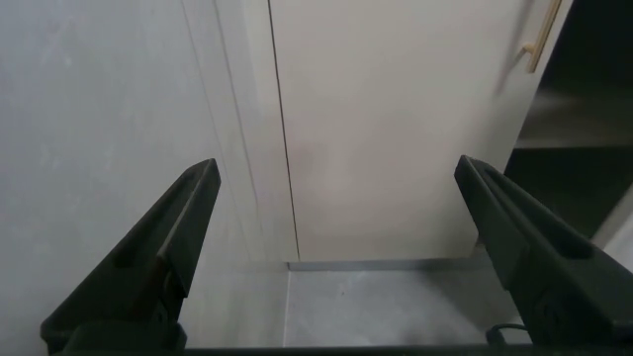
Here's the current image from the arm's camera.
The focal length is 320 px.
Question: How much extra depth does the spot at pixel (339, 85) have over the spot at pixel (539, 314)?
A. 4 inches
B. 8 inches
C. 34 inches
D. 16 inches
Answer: D. 16 inches

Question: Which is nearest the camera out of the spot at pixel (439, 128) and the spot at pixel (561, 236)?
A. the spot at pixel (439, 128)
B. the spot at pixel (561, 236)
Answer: B. the spot at pixel (561, 236)

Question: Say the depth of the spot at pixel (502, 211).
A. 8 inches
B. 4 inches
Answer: B. 4 inches

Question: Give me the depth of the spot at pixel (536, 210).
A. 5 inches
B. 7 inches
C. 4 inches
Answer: C. 4 inches

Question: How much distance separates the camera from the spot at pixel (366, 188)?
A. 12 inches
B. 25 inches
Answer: B. 25 inches

